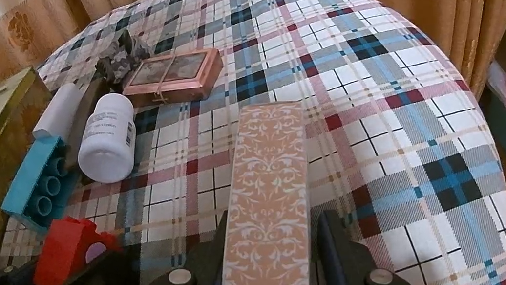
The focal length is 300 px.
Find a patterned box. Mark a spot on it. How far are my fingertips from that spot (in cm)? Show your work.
Where the fingertips would meet: at (279, 224), depth ≈ 12.9 cm
Patterned box: at (266, 240), depth ≈ 8.2 cm
Ahead = object depth − fingertip depth = 8.2 − 12.9 = -4.7 cm
Right of the fingertips ≈ -0.4 cm
Down from the fingertips ≈ -0.8 cm
Straight-line distance = √(ahead² + right² + down²) = √((-4.7)² + (-0.4)² + (-0.8)²) = 4.8 cm
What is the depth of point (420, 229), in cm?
10.6
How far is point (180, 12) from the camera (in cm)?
31.3
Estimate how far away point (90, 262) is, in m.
0.108
